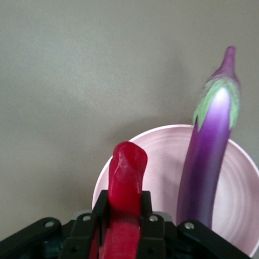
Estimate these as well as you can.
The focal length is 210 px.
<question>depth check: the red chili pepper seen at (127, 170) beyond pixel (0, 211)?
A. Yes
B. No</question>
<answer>B</answer>
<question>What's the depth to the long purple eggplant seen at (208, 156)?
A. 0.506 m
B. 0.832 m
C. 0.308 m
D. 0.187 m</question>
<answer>D</answer>
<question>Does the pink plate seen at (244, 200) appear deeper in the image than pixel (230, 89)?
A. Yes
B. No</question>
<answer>A</answer>
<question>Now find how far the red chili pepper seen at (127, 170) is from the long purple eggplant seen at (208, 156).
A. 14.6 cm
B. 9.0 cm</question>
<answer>B</answer>
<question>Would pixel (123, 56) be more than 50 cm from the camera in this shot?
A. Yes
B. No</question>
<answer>B</answer>
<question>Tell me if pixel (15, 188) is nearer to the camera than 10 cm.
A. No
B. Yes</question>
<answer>A</answer>
